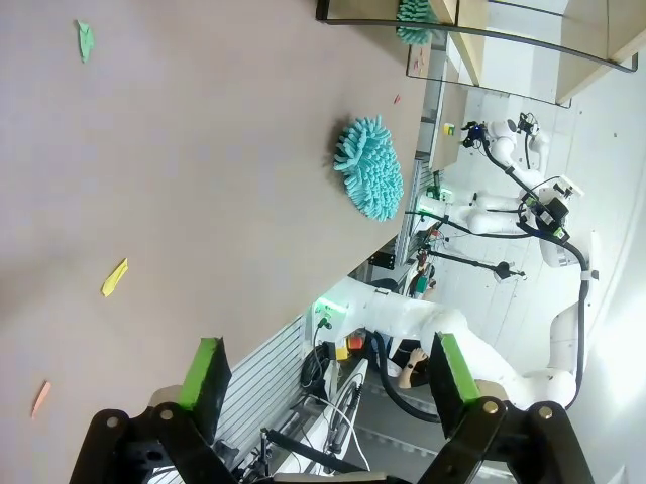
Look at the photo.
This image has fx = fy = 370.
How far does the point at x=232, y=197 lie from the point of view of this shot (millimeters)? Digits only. 338
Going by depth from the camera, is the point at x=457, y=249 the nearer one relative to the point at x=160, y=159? no
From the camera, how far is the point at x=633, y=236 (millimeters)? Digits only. 2424
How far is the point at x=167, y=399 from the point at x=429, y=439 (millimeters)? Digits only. 2936
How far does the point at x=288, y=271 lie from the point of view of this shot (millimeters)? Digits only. 478
